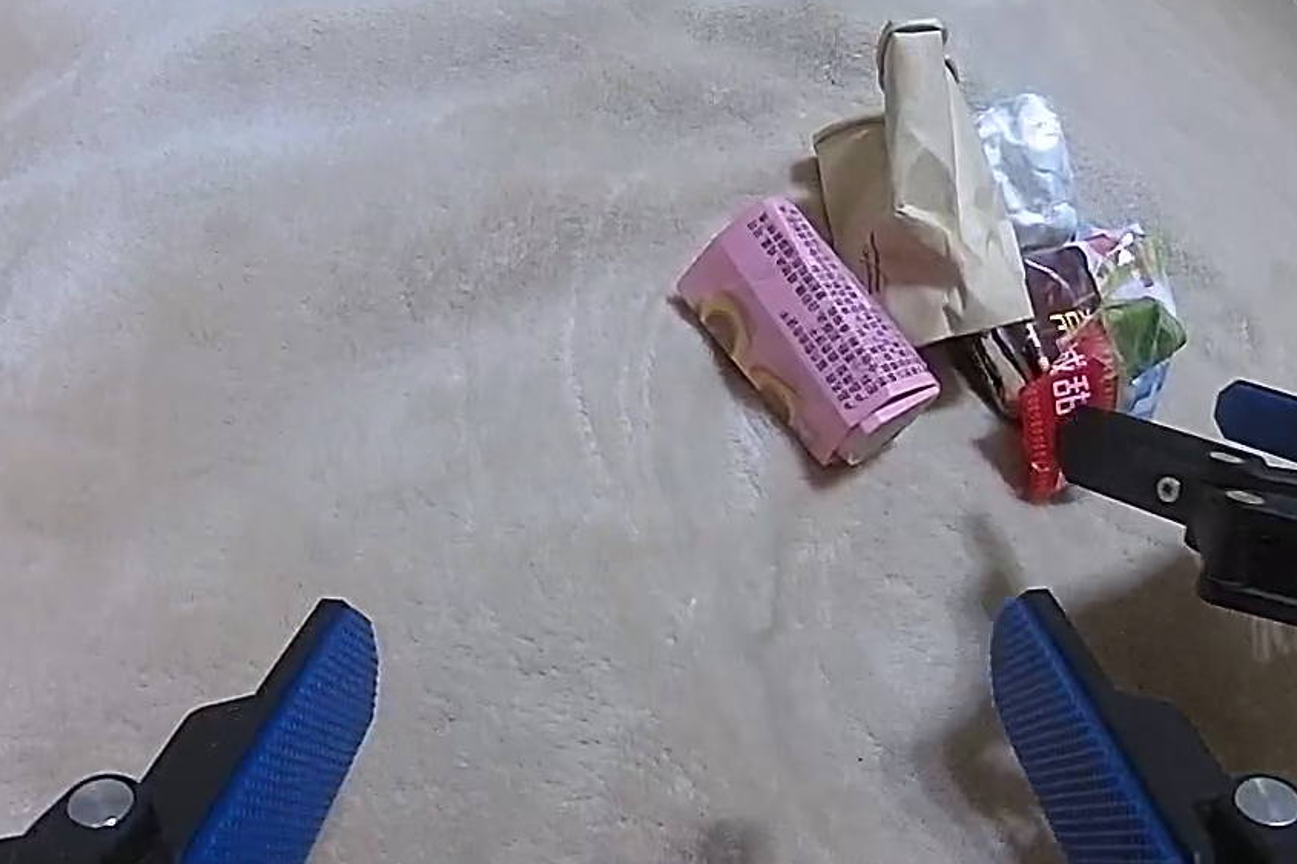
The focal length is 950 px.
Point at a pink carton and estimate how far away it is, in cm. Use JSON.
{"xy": [809, 327], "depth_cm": 21.7}
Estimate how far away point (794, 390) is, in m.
0.22
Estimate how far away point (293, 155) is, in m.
0.20
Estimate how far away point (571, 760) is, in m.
0.15
